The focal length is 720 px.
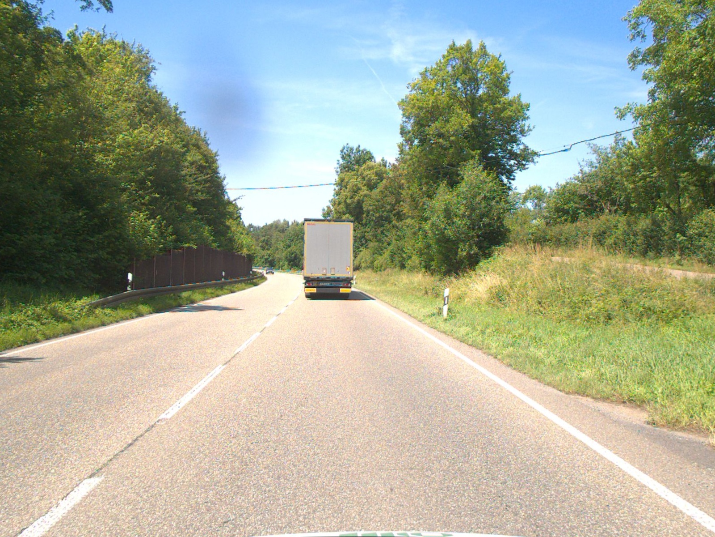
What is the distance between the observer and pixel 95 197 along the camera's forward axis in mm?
30457

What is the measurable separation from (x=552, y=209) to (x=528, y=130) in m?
8.86

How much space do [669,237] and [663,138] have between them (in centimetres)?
451

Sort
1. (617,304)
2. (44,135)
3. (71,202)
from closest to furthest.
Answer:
(617,304), (44,135), (71,202)

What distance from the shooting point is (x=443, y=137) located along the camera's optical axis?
53740 mm

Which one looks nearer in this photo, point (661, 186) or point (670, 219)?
point (670, 219)

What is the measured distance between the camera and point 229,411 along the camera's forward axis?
769 cm

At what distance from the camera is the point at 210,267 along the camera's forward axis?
55601 millimetres

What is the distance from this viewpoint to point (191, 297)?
34.0m

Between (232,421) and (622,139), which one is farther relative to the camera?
(622,139)

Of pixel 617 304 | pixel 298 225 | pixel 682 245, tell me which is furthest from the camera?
pixel 298 225

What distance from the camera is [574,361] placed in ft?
35.1

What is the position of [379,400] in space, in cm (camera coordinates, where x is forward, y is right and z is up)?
(837, 25, -145)

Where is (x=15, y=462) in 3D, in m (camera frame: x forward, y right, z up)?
(5.70, -2.70, -1.46)

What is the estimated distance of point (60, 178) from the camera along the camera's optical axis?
97.0 feet

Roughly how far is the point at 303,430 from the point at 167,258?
3350cm

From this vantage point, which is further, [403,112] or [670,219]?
[403,112]

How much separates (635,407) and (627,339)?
8.28 feet

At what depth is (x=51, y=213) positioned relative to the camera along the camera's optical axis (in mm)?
25144

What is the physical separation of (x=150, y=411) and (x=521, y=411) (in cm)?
399

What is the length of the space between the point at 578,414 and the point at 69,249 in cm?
2314

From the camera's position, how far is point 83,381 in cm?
983

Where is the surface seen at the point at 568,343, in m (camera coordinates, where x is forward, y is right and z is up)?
(11.83, 3.46, -1.17)
